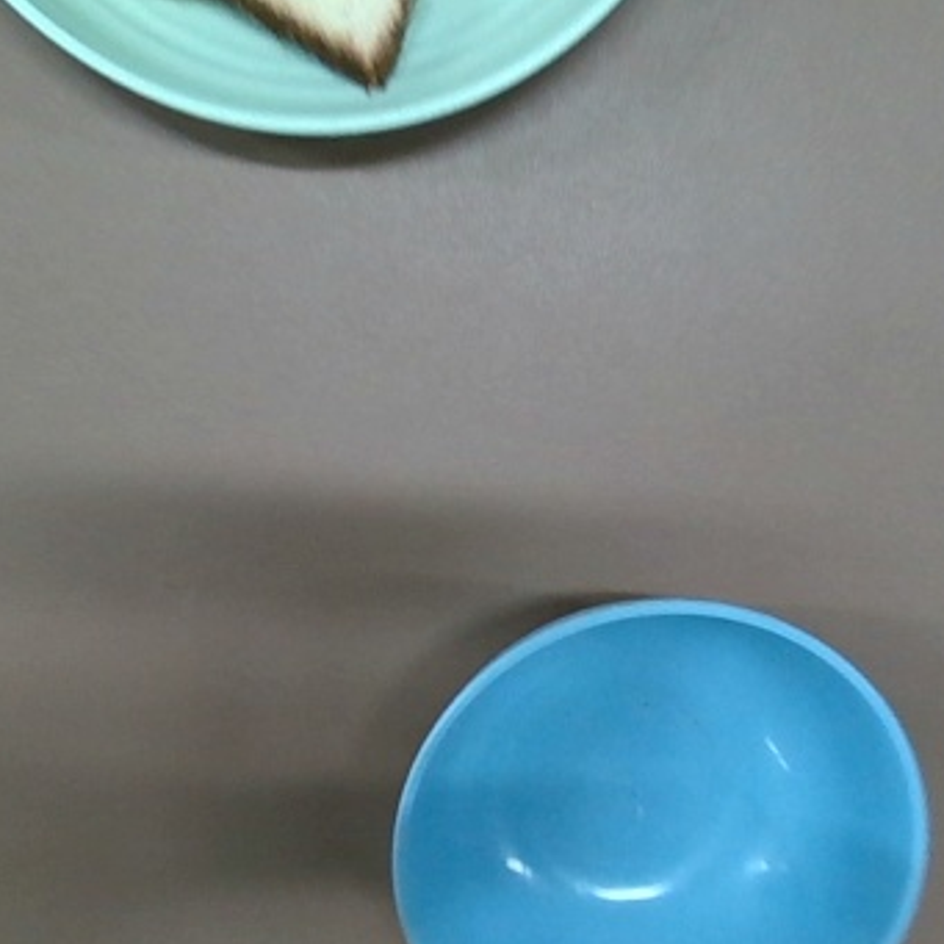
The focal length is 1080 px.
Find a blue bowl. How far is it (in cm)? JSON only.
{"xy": [665, 809], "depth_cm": 31.6}
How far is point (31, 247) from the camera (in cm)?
28.0
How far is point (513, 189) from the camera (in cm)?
28.1
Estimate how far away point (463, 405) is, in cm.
29.4
